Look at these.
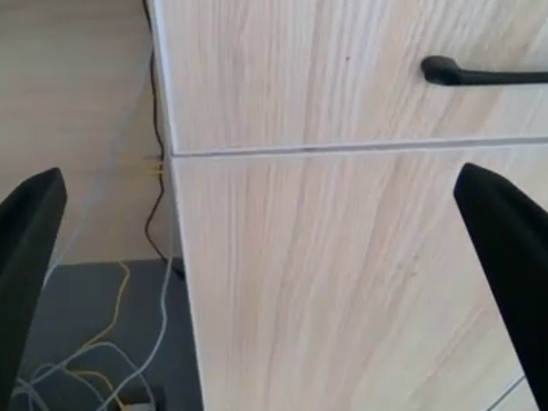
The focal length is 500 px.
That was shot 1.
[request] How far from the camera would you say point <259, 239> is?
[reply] approximately 0.480m
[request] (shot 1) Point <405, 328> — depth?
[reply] approximately 0.671m
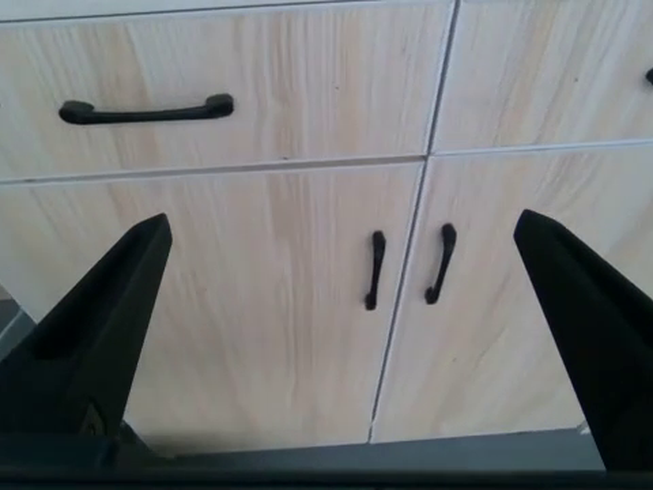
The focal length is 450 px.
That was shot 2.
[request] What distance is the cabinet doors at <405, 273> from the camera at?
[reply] approximately 0.576m
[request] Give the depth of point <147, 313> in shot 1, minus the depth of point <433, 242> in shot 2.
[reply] 0.619m
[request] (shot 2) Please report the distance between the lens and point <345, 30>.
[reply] approximately 0.317m
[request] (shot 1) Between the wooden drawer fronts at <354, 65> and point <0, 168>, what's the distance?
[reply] approximately 0.874m
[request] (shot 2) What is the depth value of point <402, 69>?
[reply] approximately 0.350m
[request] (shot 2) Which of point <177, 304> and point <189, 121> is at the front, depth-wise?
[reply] point <189, 121>
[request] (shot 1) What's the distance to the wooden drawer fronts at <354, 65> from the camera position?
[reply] approximately 0.330m
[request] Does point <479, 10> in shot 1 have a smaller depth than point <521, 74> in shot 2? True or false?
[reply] true
